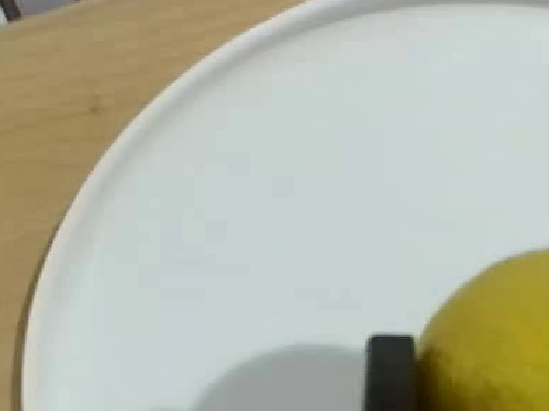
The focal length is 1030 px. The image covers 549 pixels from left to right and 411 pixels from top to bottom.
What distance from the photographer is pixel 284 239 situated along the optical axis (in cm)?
29.1

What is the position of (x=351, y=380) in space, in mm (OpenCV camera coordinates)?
(23, 52, 304)

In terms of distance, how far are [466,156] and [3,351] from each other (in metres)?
0.154

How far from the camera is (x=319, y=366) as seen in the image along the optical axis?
0.303 meters

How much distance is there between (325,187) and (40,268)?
3.58 inches

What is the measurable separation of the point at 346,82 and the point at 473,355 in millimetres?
141

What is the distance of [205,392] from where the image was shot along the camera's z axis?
1.014 ft

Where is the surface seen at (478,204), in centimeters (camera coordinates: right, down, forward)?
(5.6, 0.0, 27.9)

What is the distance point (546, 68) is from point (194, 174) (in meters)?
0.099

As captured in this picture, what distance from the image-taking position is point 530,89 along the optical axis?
0.265m

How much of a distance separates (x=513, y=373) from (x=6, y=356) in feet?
0.727

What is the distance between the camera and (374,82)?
27.2 cm

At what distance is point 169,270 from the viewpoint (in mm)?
298

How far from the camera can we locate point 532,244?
0.280 meters

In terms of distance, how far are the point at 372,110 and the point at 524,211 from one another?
0.164ft

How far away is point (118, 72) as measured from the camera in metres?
0.293

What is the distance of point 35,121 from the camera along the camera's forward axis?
0.302 m

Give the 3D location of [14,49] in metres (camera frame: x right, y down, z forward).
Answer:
(-0.069, -0.042, 0.297)
